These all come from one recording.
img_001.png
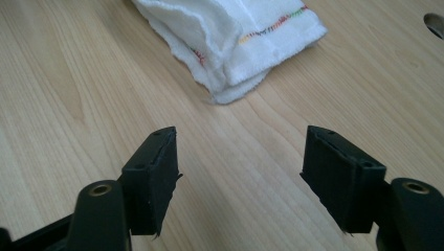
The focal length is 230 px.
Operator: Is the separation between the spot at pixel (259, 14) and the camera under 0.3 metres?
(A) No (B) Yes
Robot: (B) Yes
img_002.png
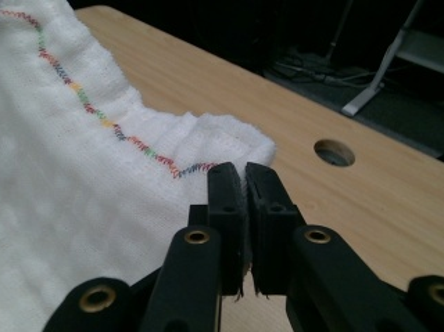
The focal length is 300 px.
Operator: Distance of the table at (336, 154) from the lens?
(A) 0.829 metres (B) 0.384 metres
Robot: (B) 0.384 metres
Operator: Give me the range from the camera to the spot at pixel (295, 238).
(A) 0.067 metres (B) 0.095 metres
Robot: (A) 0.067 metres
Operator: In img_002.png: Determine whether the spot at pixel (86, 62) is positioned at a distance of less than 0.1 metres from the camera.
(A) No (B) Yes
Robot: (A) No
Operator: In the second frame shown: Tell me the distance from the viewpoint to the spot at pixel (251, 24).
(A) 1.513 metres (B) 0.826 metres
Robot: (A) 1.513 metres
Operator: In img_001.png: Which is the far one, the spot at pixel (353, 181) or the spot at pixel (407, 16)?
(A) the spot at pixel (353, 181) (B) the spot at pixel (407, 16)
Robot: (B) the spot at pixel (407, 16)
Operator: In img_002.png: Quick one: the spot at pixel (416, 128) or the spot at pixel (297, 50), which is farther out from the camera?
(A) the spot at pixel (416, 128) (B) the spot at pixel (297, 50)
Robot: (B) the spot at pixel (297, 50)
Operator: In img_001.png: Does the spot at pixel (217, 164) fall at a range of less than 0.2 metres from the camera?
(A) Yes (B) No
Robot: (A) Yes
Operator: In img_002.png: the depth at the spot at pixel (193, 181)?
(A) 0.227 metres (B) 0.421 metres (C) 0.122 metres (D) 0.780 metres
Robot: (C) 0.122 metres
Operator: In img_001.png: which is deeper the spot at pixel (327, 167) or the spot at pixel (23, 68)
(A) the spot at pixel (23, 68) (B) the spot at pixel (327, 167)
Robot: (A) the spot at pixel (23, 68)
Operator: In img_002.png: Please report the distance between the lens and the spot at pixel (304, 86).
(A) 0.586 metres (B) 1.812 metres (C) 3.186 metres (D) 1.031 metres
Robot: (B) 1.812 metres
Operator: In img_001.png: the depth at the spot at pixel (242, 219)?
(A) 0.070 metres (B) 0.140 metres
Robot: (B) 0.140 metres
